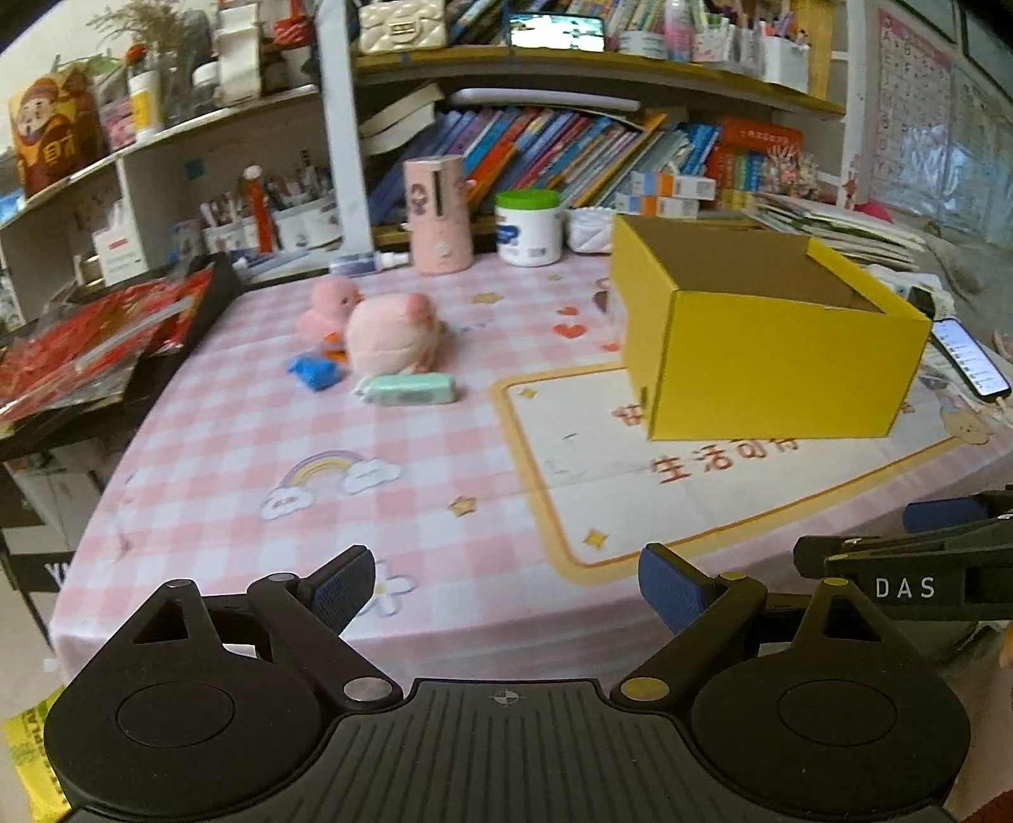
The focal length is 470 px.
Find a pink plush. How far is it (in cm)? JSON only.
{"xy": [392, 335], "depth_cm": 37.0}
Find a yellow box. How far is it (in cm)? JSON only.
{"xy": [751, 332], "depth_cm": 27.9}
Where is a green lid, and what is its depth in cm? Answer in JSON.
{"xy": [525, 198], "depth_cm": 62.5}
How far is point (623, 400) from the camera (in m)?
0.385
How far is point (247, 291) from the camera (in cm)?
68.3
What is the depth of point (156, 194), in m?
0.626
